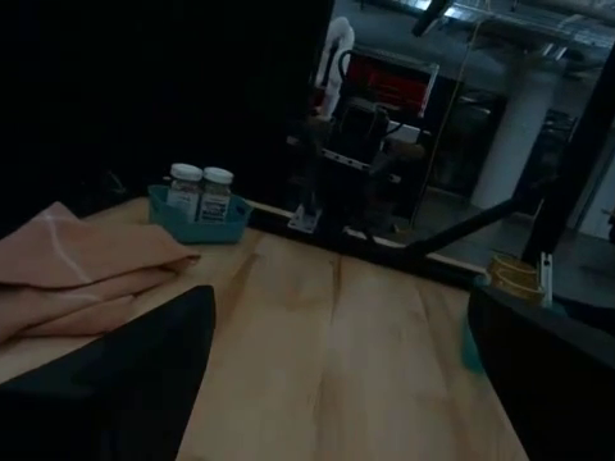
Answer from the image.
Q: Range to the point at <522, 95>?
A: 186.5 in
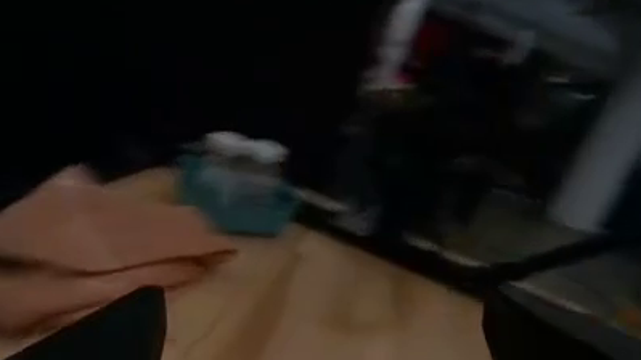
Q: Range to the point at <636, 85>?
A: 199.0 in
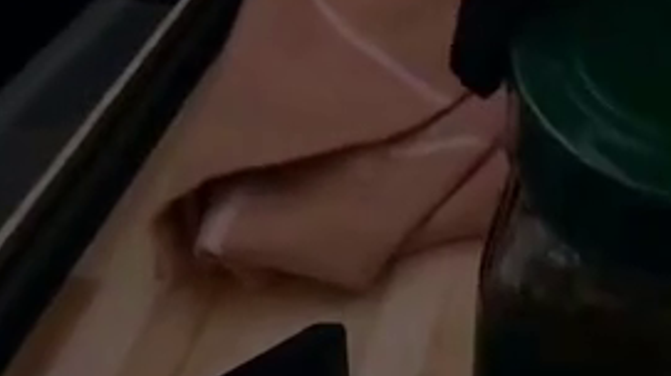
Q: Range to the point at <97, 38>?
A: 76.1 in
